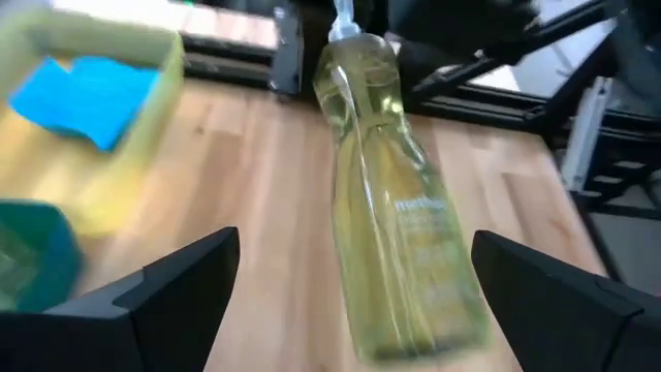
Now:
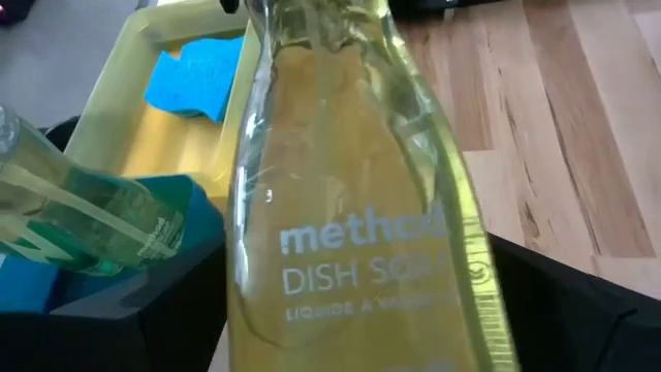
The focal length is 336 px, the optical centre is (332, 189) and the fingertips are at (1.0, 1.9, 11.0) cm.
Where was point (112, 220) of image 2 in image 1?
out of view
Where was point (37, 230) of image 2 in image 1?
out of view
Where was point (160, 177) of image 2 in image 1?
[13, 201]
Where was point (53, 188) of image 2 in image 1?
out of view
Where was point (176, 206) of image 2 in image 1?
[27, 240]
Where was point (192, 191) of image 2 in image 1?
[57, 226]
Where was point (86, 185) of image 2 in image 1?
out of view
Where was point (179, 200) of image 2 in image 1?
[32, 234]
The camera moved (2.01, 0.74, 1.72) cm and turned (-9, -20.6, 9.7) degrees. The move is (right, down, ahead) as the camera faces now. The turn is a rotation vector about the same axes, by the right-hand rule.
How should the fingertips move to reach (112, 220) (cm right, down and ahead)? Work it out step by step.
In image 1: out of view, so can't triangulate
Depth ≈ 24.1 cm
Right of the camera ≈ -16.0 cm
Down from the camera ≈ 2.3 cm
From the fingertips = (right, down, depth) - fingertips = (-16.0, 2.3, 24.1) - (1.0, 1.9, 11.0) = (-17.0, 0.4, 13.1) cm
Between the fingers? no
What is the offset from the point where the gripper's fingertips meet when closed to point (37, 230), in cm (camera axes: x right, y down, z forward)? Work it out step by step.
In image 1: out of view, so can't triangulate
Depth ≈ 22.1 cm
Right of the camera ≈ -19.7 cm
Down from the camera ≈ 2.8 cm
From the fingertips = (right, down, depth) - fingertips = (-19.7, 2.8, 22.1) - (1.0, 1.9, 11.0) = (-20.7, 0.9, 11.1) cm
Between the fingers? no
